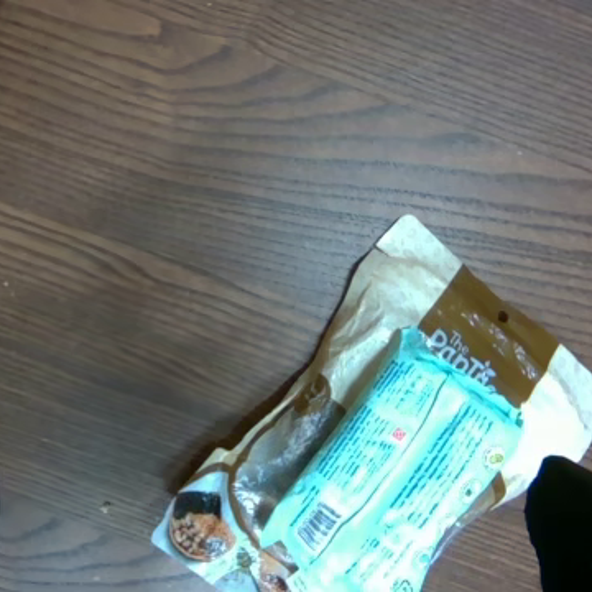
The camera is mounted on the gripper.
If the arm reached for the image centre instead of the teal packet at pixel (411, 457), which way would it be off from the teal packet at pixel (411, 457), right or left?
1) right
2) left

2)

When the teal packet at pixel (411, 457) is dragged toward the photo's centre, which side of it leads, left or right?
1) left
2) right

1)

